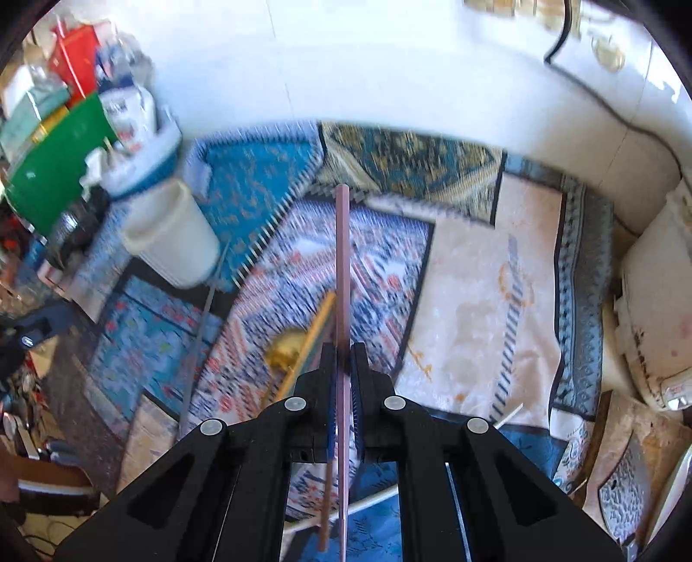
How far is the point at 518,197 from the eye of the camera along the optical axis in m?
0.26

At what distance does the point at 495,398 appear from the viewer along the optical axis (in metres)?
0.19

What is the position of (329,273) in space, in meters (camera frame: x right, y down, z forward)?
(-0.009, -0.012, 0.264)

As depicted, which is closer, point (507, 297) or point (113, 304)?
point (507, 297)

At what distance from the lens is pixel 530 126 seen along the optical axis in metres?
0.20

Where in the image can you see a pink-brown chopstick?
[342, 260]

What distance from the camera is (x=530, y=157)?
0.23 metres

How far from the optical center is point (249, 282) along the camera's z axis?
26.8 centimetres

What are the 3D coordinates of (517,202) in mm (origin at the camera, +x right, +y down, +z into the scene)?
(220, -103, 264)

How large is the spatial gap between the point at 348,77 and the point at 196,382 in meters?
0.37

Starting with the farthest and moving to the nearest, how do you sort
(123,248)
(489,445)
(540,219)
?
(123,248) > (540,219) > (489,445)

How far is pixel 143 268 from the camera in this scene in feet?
0.98

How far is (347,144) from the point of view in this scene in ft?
1.04

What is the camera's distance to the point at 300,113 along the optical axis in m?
0.31

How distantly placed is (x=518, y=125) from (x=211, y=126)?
18.40 inches

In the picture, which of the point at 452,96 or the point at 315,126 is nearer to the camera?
the point at 452,96

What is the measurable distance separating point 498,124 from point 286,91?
0.27m

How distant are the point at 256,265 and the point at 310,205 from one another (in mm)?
99
